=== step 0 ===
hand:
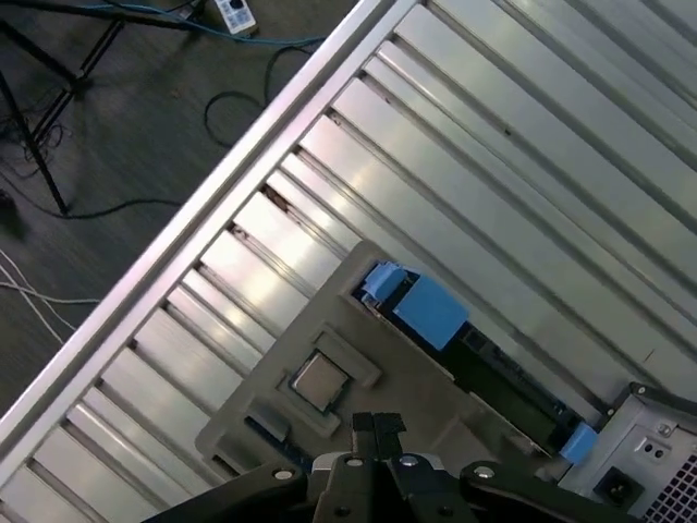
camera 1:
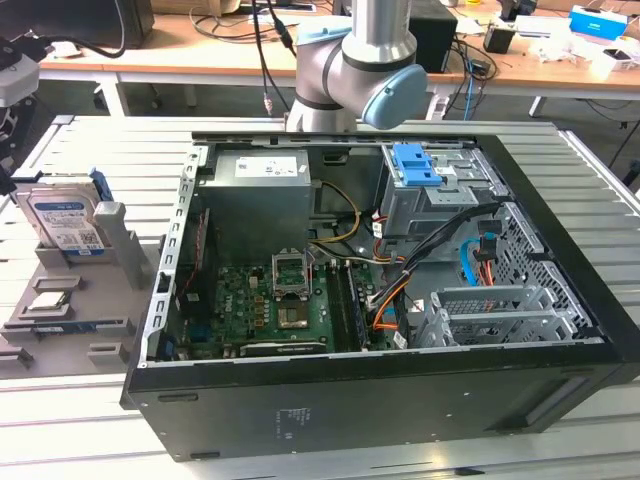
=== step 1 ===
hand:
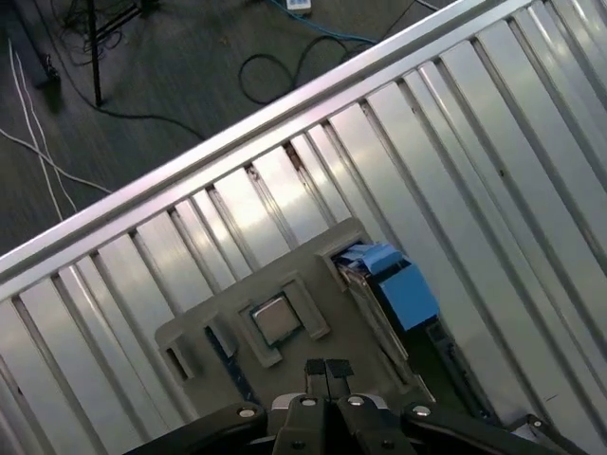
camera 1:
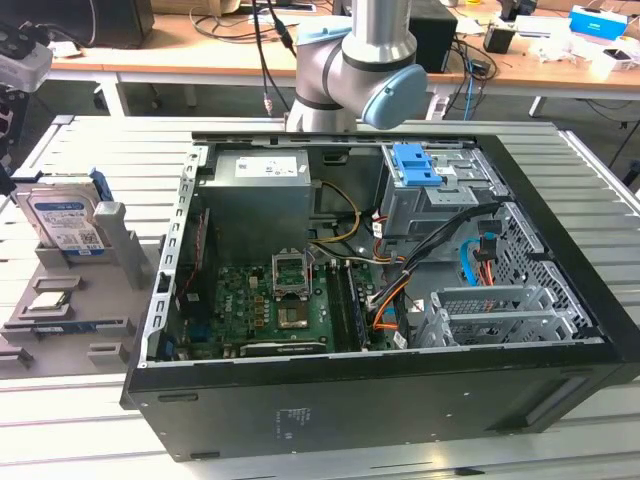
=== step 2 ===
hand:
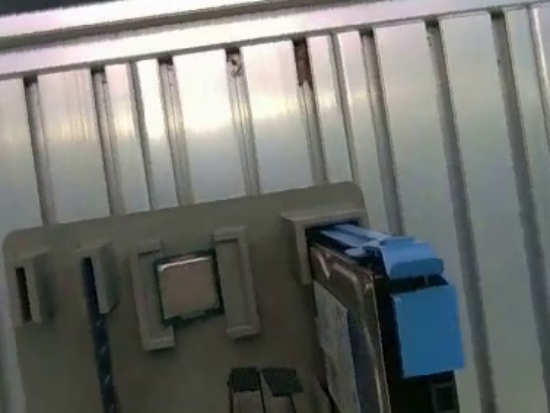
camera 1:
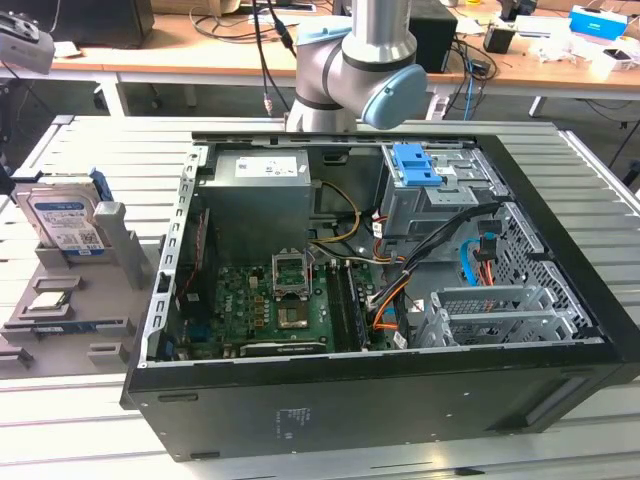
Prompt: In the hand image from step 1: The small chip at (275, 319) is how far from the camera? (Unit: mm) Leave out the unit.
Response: 318

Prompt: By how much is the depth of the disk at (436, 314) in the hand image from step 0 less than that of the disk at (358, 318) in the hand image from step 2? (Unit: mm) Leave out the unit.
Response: 32

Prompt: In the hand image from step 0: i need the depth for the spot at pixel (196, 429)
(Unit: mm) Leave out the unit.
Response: 335

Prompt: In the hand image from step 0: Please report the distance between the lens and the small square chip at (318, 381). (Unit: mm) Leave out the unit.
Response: 318

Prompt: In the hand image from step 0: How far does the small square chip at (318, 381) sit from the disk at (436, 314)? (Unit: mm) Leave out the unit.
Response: 163

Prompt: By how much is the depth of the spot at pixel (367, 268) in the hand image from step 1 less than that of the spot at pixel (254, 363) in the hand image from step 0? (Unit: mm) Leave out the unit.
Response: 149

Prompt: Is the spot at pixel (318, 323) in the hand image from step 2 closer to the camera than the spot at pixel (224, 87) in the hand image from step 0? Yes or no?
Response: yes

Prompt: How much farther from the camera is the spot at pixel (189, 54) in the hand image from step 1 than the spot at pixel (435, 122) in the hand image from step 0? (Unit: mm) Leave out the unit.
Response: 847

